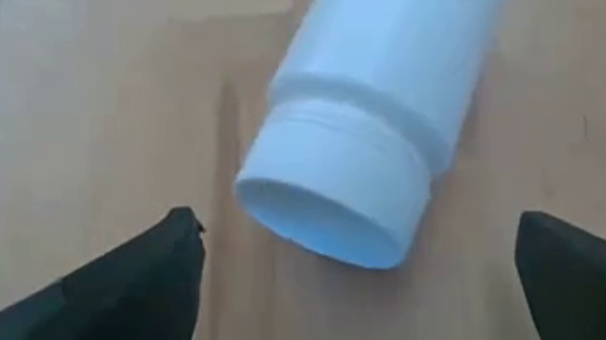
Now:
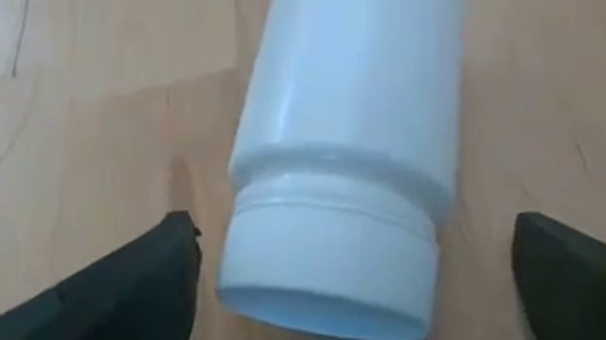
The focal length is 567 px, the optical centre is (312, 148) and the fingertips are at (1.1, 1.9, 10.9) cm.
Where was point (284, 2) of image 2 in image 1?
out of view
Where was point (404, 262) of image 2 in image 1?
[396, 188]
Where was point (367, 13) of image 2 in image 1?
out of view
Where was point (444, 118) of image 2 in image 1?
[462, 83]
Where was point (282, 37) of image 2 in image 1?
out of view
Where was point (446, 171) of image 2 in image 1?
[450, 125]
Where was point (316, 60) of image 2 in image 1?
[359, 13]
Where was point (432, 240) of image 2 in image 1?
[426, 186]
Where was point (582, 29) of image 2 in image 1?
[603, 30]
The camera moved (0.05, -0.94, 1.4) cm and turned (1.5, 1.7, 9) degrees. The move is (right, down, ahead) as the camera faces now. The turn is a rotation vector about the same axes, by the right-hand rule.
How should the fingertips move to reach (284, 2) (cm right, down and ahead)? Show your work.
In image 1: out of view, so can't triangulate
Depth by eye ≈ 10.5 cm
Right of the camera = (x - centre x) · depth / focal length = (284 - 312) · 10.5 / 567 = -0.5 cm
Down from the camera = (y - centre y) · depth / focal length = (2 - 148) · 10.5 / 567 = -2.7 cm
Offset = (right, down, depth) - fingertips = (-0.5, -2.7, 10.5) - (1.1, 1.9, 10.9) = (-1.6, -4.6, -0.4) cm
Is that point where the fingertips would close? no
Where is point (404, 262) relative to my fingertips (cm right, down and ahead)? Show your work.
In image 1: (396, 188)
Lens distortion: small
Corrected for the turn = (396, 188) rotated by (-1.5, -1.7, -9) degrees = (385, 190)
Parallax in y = 190 - 262 = -72 px
Pixels from centre = 190 - 148 = 42 px
Depth = (focal length · move down - pixels from centre · move ahead) / parallax = (567 · (-0.94) - 42 · 1.4) / (-72) = (-532.98 - 58.8) / (-72) = -591.78 / (-72) = 8.2 cm
Right of the camera = (x - centre x) · depth / focal length = (404 - 312) · 8.2 / 567 = 1.3 cm
Down from the camera = (y - centre y) · depth / focal length = (262 - 148) · 8.2 / 567 = 1.6 cm
Offset = (right, down, depth) - fingertips = (1.3, 1.6, 8.2) - (1.1, 1.9, 10.9) = (0.2, -0.3, -2.7) cm
Is that point where the fingertips would close? maybe
